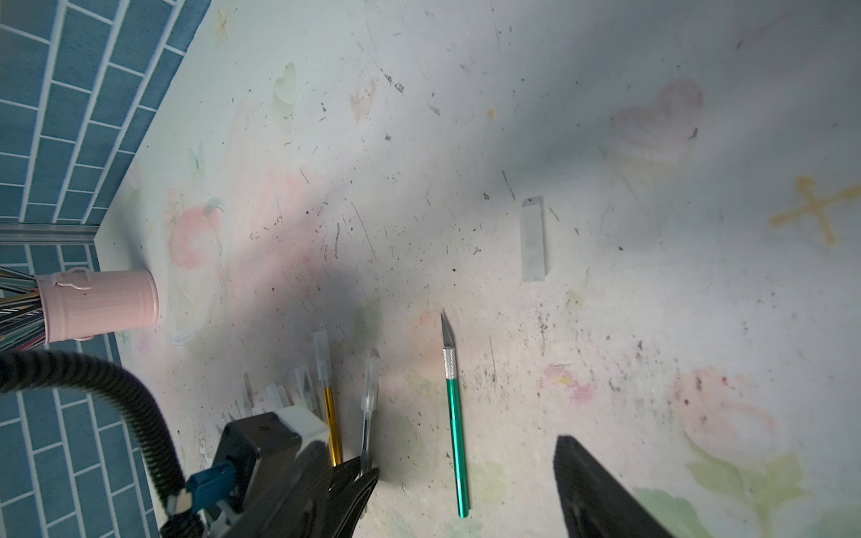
> In the wrist camera image, does the gripper need to move up or down to point straight at the drawn yellow cross at <784, 219>?
up
> From where this photo was taken, how far away is the drawn yellow cross at <784, 219>?
approx. 128 millimetres
> How much further along its pointing direction must the tool tip go to reach the level of the translucent cap at <372, 366>?
approx. 137 millimetres
> Left or right of the gripper: the drawn yellow cross at <784, 219>?
right
> Would the gripper have to move left or right to meet the translucent cap at <372, 366>?
left
